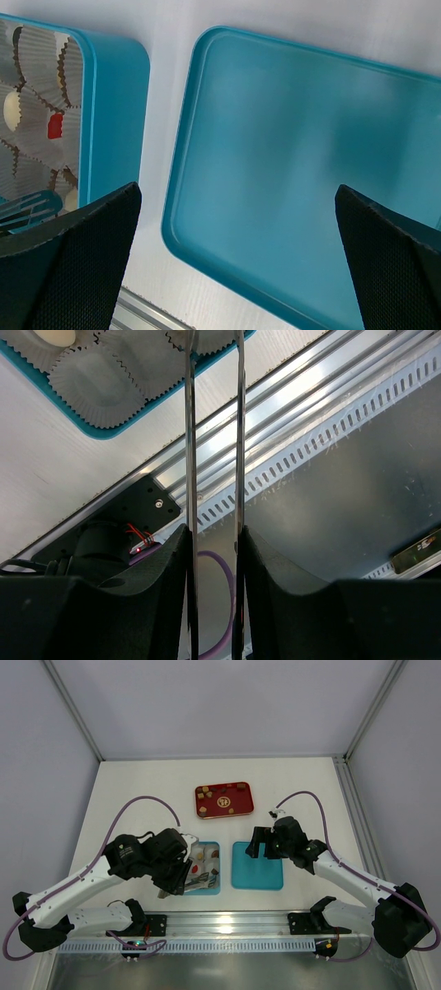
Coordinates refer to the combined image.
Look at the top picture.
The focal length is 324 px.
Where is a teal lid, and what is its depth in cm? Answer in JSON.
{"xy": [323, 162], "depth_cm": 20.9}
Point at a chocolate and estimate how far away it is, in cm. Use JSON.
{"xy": [54, 126], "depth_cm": 30.0}
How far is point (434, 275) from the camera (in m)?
0.074
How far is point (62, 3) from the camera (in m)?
0.286
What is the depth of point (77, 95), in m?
0.260
